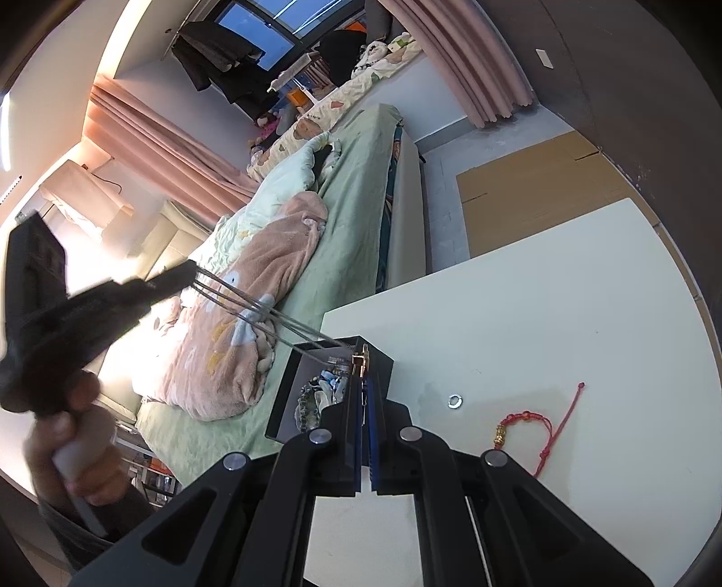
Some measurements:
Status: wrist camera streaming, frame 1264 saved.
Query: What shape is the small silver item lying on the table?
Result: Round, like a ring
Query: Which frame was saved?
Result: Frame 1264
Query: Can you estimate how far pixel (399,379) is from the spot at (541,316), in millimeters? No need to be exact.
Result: roughly 153 mm
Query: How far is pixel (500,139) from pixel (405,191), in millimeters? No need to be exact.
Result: roughly 742 mm
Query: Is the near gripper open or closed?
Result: The near gripper looks closed or nearly closed.
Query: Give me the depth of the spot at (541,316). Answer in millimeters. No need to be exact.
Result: roughly 205 mm
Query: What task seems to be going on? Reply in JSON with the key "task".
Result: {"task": "putting small jewelry items into a box"}
